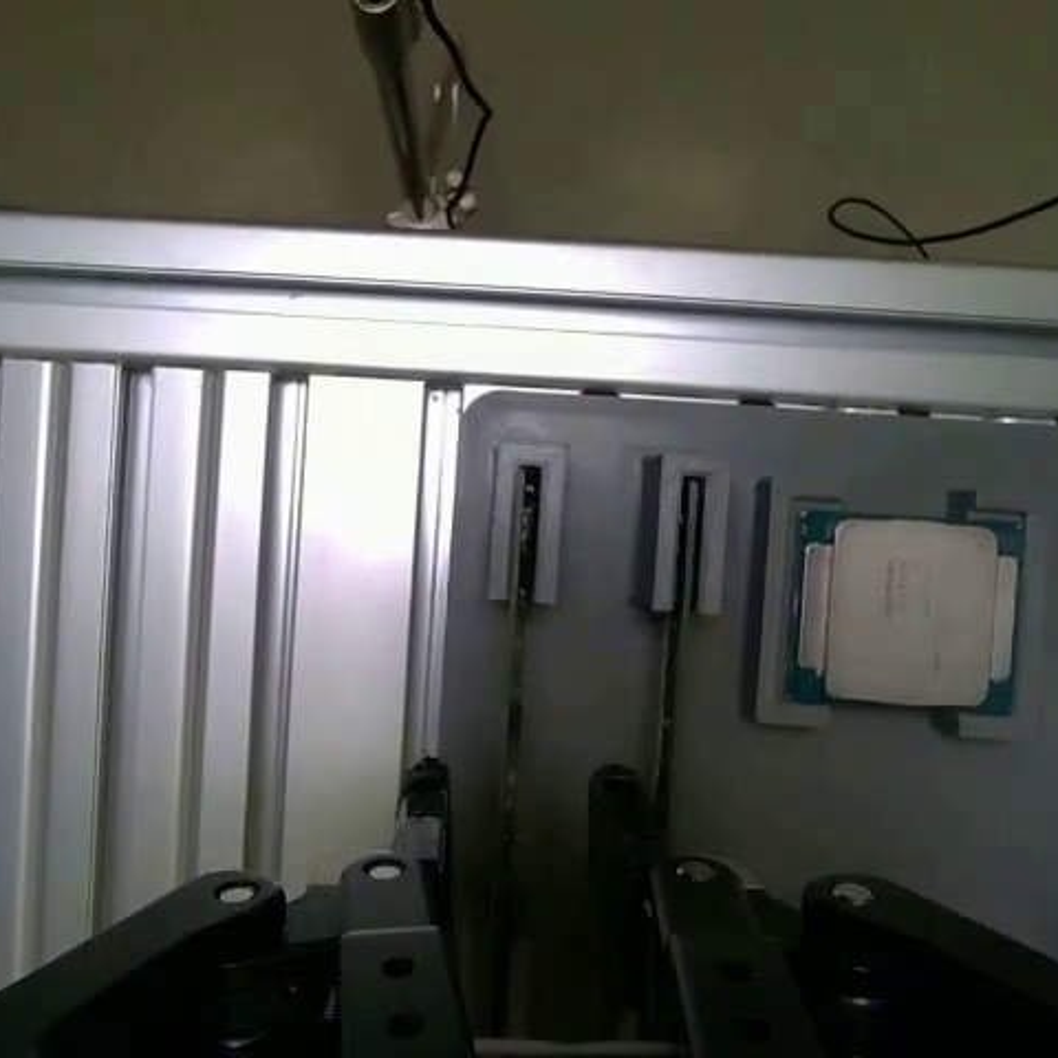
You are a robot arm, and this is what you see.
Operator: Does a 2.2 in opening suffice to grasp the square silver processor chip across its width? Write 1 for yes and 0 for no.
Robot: 1
